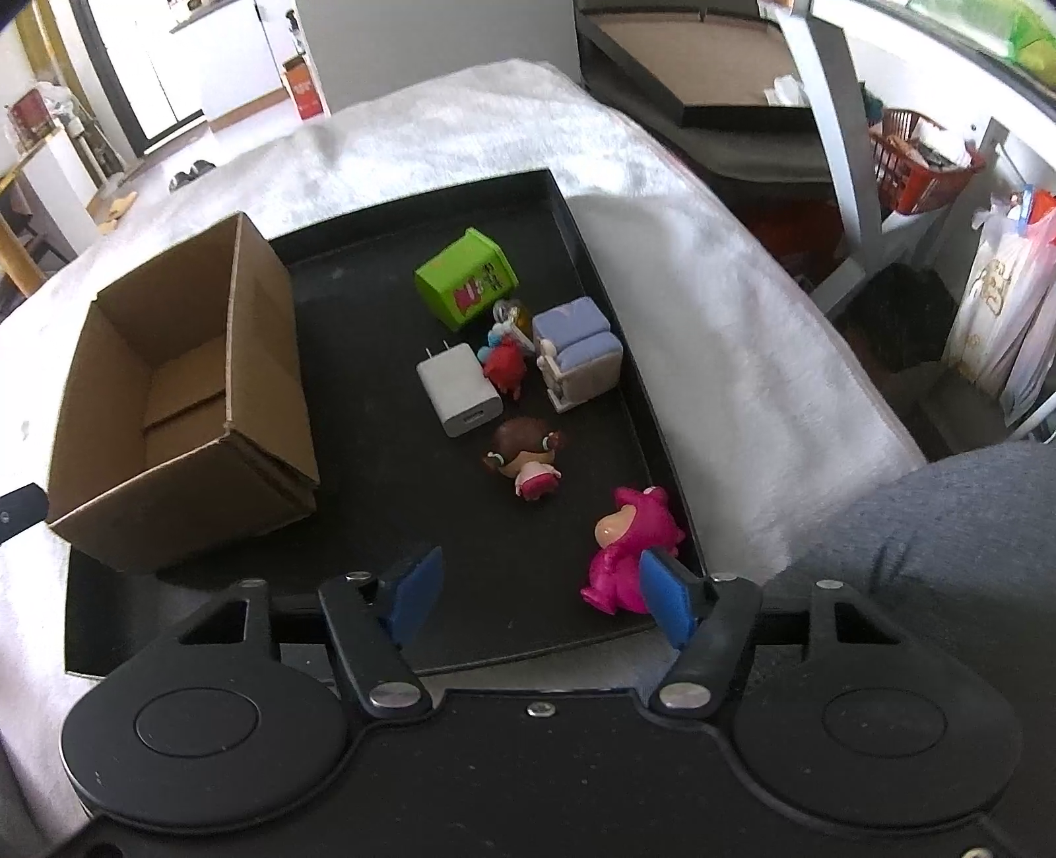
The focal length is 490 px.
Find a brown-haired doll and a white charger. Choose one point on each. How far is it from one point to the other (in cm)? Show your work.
Brown-haired doll: at (526, 445), depth ≈ 24.9 cm
White charger: at (467, 400), depth ≈ 26.8 cm
Offset in the image plane ≈ 4.1 cm
Depth offset = 26.8 - 24.9 = 1.9 cm
Distance = sqrt(offset in the image plane^2 + depth offset^2) = sqrt(4.1^2 + 1.9^2) = 4.5 cm
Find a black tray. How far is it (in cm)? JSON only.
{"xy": [401, 487], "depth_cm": 26.4}
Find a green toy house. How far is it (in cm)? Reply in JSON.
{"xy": [470, 272], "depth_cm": 28.2}
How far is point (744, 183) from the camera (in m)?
0.44
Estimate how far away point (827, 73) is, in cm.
25.9
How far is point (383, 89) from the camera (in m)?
1.24
